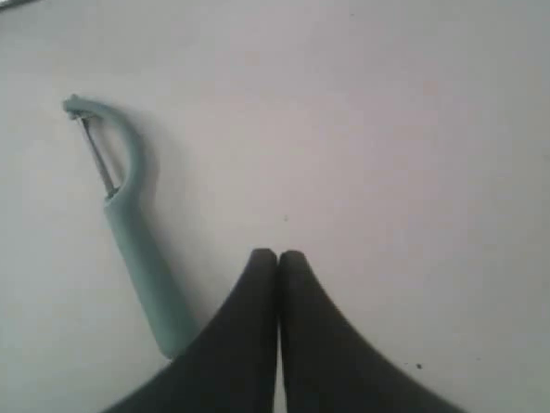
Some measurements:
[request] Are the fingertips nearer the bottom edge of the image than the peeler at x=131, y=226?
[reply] Yes.
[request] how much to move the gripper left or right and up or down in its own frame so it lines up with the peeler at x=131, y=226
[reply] Left by 8.0 cm and down by 4.2 cm.
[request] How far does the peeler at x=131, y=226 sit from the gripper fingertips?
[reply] 16.1 cm.
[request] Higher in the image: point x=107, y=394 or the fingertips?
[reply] The fingertips.
